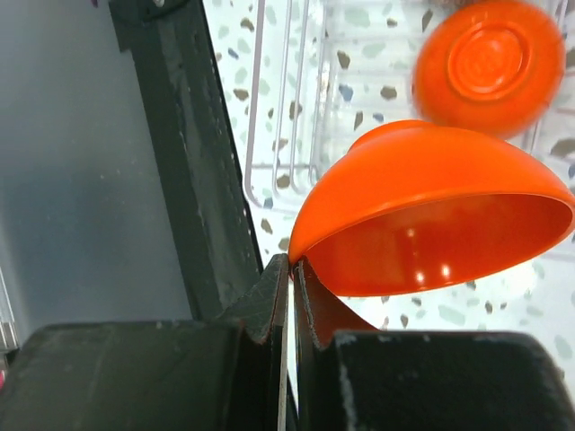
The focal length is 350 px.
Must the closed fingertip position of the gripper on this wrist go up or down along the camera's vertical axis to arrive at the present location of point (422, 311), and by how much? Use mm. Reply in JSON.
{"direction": "down", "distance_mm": 73}

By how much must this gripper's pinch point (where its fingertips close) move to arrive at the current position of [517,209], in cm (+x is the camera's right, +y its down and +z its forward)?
(10.0, -2.3, 0.6)

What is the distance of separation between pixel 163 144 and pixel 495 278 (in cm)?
40.1

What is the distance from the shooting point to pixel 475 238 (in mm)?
177

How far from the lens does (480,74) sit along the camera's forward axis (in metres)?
0.240

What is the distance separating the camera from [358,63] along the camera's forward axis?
34.7 centimetres

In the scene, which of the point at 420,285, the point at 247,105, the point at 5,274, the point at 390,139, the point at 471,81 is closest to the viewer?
the point at 390,139

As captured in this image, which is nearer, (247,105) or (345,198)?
(345,198)

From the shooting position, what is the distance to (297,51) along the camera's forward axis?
36.8cm

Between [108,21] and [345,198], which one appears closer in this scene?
[345,198]

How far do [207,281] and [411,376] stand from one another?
17.17 inches

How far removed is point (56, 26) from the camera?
486 mm

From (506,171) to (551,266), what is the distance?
26.6 cm

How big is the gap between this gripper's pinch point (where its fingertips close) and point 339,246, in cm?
4.1

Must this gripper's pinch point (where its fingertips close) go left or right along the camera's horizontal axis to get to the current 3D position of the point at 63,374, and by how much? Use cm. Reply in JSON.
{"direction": "left", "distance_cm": 1.9}

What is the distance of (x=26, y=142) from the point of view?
542 mm

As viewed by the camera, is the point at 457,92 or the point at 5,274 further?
the point at 5,274

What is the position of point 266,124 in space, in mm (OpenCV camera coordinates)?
(-31, -107, 393)

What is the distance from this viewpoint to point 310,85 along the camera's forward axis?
0.368m

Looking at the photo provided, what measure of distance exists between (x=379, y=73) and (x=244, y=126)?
15.6 cm

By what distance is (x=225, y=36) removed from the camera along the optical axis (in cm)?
39.7

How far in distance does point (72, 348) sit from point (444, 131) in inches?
4.84

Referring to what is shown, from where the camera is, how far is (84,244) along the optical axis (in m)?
0.522

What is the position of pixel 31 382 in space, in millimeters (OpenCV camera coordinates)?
(-23, 14, 31)

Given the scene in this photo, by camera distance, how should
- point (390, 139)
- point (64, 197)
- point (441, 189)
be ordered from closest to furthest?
point (441, 189), point (390, 139), point (64, 197)

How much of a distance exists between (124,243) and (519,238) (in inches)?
18.74

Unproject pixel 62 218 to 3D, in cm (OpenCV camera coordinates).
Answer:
(-35.4, -0.4, 53.3)
